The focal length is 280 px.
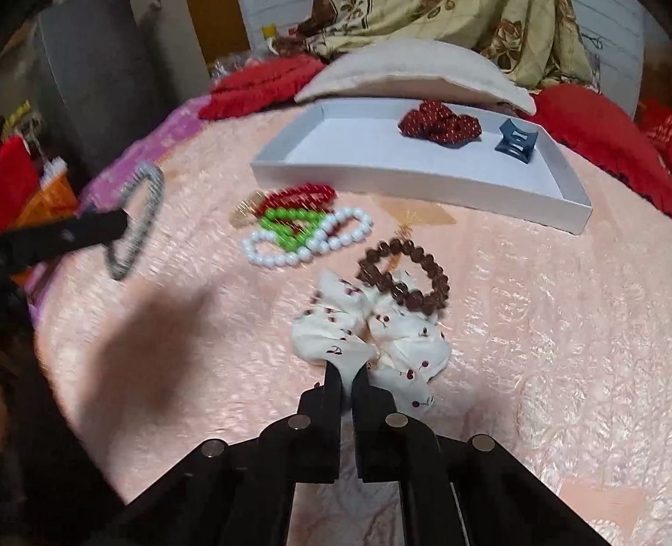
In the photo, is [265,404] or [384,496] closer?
[384,496]

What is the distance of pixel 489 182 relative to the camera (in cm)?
19.3

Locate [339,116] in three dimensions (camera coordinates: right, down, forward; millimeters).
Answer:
(5, -247, 388)

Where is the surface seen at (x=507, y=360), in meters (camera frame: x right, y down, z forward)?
(0.100, 0.049, 0.134)

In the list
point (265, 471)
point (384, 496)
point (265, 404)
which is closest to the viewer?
point (265, 471)

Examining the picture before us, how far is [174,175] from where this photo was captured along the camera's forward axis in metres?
0.379

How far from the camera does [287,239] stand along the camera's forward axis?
0.683 ft

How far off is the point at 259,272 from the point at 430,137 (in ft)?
0.841

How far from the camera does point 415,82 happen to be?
0.365 meters

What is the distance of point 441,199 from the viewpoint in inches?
8.83

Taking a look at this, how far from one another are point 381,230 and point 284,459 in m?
0.184

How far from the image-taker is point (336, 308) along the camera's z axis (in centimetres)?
14.2

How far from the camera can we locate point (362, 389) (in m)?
0.094

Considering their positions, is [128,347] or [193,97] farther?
[193,97]

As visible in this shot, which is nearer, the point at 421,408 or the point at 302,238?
the point at 421,408

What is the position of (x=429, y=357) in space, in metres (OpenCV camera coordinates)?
(0.048, 0.043, 0.133)

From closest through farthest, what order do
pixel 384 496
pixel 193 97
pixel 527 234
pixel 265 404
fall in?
1. pixel 384 496
2. pixel 265 404
3. pixel 527 234
4. pixel 193 97

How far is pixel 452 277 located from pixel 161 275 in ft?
0.810

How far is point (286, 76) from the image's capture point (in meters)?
0.465

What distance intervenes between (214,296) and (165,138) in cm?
66.1

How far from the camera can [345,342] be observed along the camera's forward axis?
12.7cm

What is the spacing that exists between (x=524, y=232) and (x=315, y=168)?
19.1 centimetres
